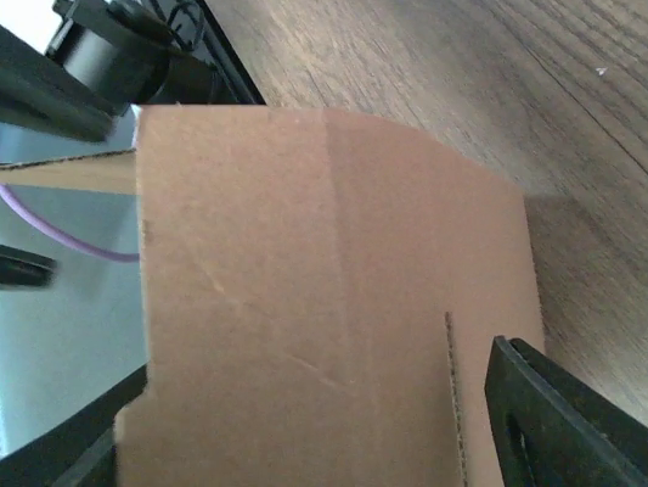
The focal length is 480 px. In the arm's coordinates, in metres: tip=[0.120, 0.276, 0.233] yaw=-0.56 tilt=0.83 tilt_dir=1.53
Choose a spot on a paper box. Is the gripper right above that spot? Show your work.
Paper box: pixel (316, 238)
Spot straight below the gripper: (350, 366)
Offset right in the image ≈ 0.009 m (measured in the arm's xy plane; from this camera angle, the point appears left of the landing spot)
Offset up in the image ≈ 0.022 m
Image right, in the arm's axes = (cos(yaw), sin(yaw)) = (cos(-0.56), sin(-0.56)) = (0.847, -0.531)
Image up, in the arm's axes = (-sin(yaw), cos(yaw)) = (0.531, 0.847)
Move = offset right × image right + offset up × image up = 0.009 × (0.847, -0.531) + 0.022 × (0.531, 0.847) = (0.019, 0.014) m
Target = tip + move = (0.120, 0.276) + (0.019, 0.014) = (0.139, 0.290) m
Distance to move = √(0.019² + 0.014²) = 0.024 m
Lined up (within 0.02 m)? 0.024 ≥ 0.02, so no
